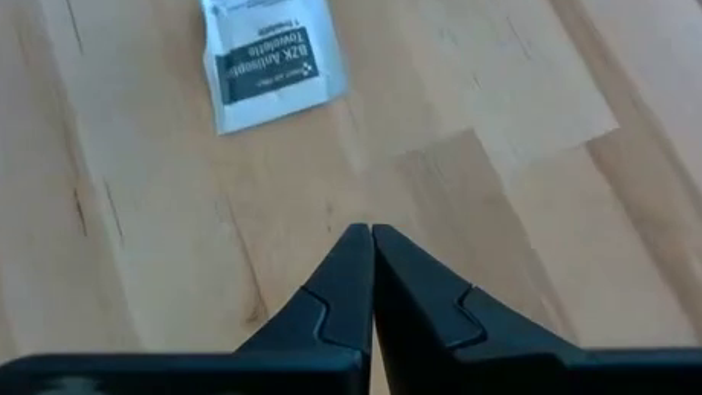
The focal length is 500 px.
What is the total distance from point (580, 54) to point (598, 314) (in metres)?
0.086

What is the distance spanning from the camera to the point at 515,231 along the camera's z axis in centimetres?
16.4

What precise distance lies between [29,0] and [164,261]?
0.123 m

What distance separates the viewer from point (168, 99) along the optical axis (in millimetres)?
181

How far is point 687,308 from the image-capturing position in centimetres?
15.6

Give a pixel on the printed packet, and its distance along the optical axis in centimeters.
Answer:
[267, 43], 17.9 centimeters

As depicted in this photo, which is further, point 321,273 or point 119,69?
point 119,69

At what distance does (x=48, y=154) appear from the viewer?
0.182 m

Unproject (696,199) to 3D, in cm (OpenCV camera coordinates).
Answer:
(10.9, 0.0, 16.0)

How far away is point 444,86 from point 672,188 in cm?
7.9

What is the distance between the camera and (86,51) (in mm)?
187

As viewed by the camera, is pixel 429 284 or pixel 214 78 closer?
pixel 429 284

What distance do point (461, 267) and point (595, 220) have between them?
0.149 feet

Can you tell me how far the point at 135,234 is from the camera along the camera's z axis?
0.574 feet

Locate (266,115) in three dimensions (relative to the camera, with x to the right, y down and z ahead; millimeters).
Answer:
(-31, -30, 176)

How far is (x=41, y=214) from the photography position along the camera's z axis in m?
0.179

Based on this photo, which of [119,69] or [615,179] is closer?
[615,179]

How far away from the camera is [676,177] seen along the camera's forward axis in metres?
0.161
